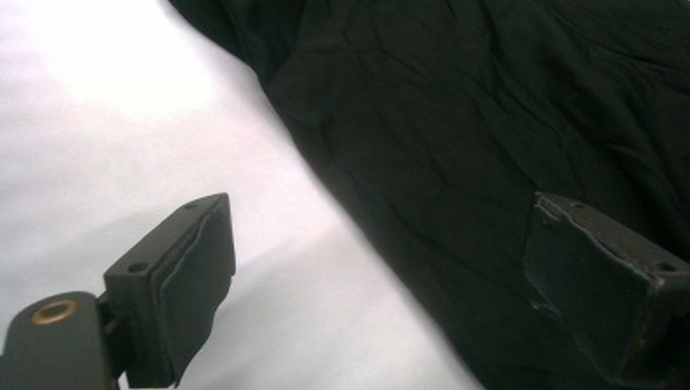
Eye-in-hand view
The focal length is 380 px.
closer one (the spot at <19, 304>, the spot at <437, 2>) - the spot at <19, 304>
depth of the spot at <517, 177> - 168 mm
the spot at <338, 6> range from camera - 202 mm
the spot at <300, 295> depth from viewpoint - 123 mm
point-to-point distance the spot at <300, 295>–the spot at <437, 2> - 195 mm
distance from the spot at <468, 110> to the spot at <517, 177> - 41 mm
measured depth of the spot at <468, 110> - 184 mm
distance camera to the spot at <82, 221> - 119 mm
